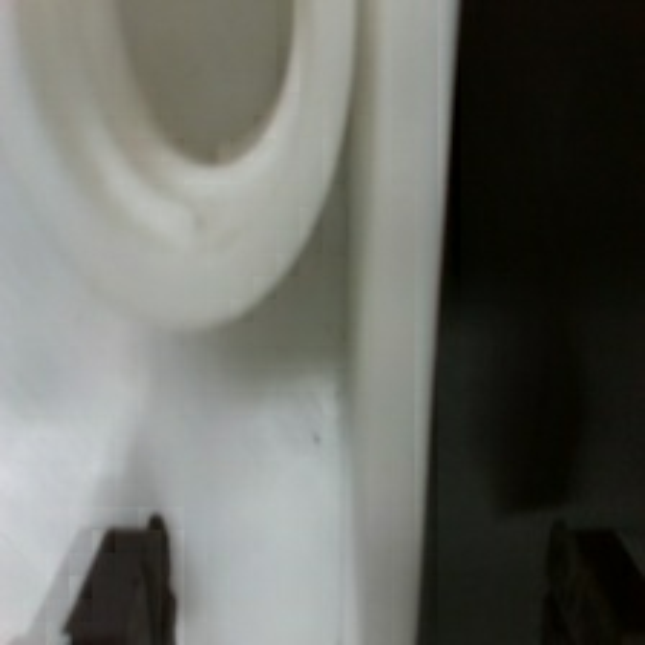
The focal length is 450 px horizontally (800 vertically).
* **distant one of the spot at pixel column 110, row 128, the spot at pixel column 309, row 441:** spot at pixel column 309, row 441
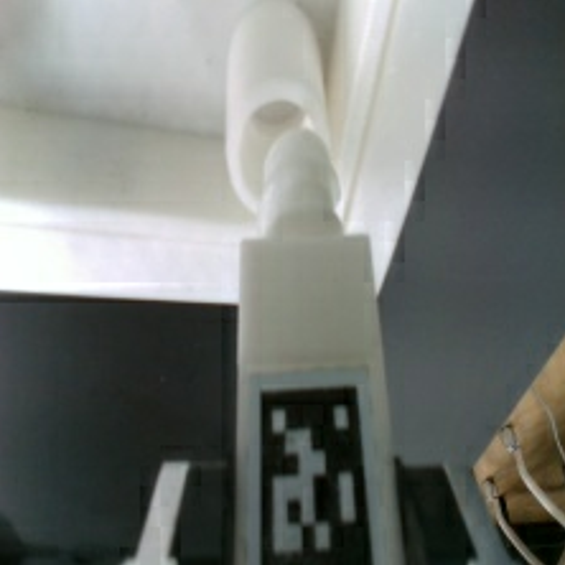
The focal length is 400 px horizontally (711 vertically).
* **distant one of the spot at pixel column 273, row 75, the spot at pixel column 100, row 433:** spot at pixel column 100, row 433
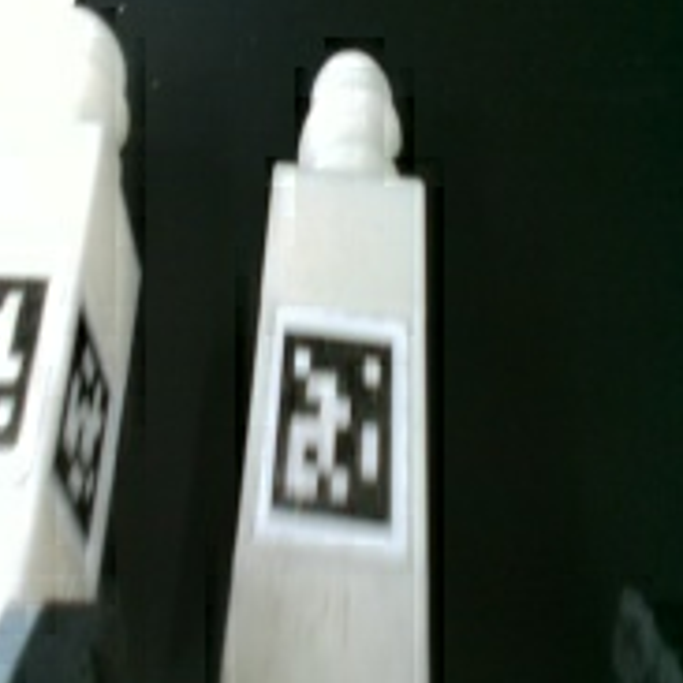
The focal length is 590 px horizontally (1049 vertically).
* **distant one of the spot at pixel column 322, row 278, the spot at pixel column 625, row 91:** spot at pixel column 625, row 91
